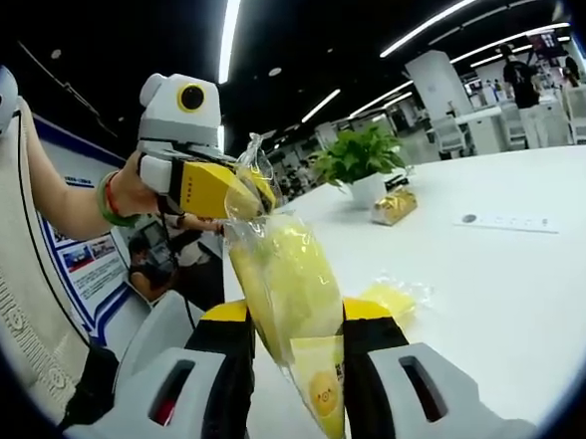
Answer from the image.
[request] depth of the spot at pixel 186,95
[feet]
[reply] 0.5 ft
[request] So is the spot at pixel 411,83 further from the camera than 25 ft, would you say?
[reply] no
[request] Please determine whether the spot at pixel 354,263 is closer to the camera than the spot at pixel 228,103.
[reply] yes
[request] is the spot at pixel 269,33 more distant from the lens than the spot at pixel 320,117
[reply] no
